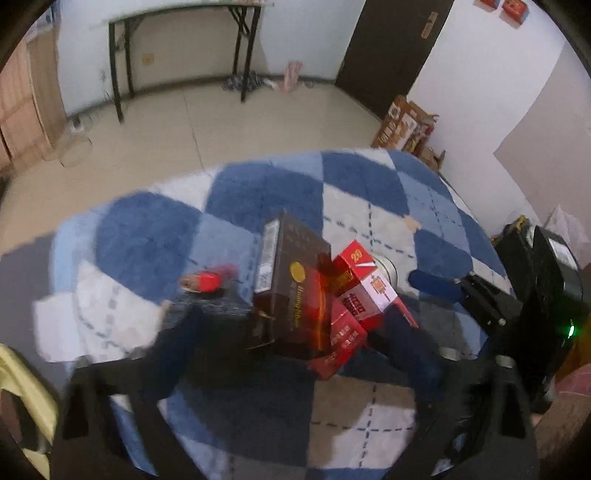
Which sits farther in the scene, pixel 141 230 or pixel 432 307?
pixel 432 307

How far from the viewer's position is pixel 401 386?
0.584 feet

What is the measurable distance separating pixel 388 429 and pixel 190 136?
125.6 cm

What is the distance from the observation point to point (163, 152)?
87.4cm

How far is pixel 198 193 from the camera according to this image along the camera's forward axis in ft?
0.733

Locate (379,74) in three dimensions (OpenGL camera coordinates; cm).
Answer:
(69.3, 138.1, -135.8)

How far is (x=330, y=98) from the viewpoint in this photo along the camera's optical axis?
159.2 centimetres

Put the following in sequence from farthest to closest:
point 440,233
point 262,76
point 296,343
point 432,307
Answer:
point 262,76, point 440,233, point 432,307, point 296,343

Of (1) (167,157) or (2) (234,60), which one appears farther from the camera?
(2) (234,60)

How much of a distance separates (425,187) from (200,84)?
5.822ft

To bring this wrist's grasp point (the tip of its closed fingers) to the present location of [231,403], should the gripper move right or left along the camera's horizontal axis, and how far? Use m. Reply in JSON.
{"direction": "left", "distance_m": 0.049}

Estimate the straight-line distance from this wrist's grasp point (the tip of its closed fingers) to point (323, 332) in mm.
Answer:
30

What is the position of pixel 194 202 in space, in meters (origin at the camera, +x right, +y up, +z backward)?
(-0.103, 0.044, -0.217)

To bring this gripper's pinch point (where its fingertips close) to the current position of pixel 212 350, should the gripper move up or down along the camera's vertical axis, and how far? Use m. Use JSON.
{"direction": "down", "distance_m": 0.049}

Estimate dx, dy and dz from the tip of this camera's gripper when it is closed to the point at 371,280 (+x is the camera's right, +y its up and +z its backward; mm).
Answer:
(57, 9, -29)

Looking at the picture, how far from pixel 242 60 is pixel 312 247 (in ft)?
6.145

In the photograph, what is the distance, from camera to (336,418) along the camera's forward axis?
15.4 centimetres

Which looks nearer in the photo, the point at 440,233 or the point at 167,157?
the point at 440,233

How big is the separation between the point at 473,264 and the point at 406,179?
0.179 m

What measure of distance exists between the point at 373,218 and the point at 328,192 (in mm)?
62

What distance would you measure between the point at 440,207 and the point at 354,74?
1.967 metres

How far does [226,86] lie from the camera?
1309mm

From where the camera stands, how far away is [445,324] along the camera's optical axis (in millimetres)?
222

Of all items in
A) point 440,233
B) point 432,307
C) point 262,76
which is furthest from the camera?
point 262,76

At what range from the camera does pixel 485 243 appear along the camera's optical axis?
31.4 centimetres

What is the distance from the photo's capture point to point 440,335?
0.701 ft

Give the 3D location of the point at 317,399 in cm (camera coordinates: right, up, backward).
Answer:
(2.0, -13.1, -16.0)
